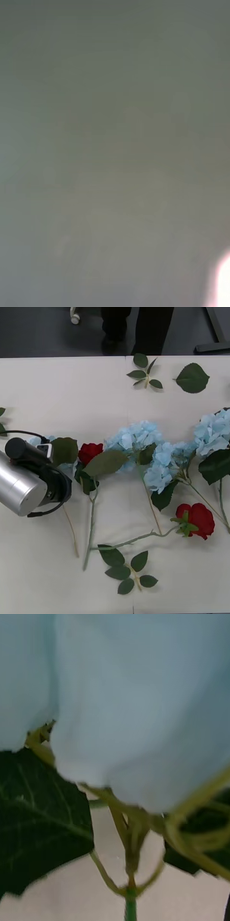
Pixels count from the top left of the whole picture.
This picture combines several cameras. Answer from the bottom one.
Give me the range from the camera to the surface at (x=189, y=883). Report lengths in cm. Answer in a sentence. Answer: The camera is 15.3 cm from the surface at (x=189, y=883).
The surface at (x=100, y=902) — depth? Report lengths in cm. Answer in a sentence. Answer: Its depth is about 15.2 cm.
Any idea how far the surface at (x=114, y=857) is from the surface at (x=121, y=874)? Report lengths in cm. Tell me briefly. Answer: approx 0.9 cm
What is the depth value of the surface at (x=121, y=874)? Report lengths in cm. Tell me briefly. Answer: Around 15.3 cm.
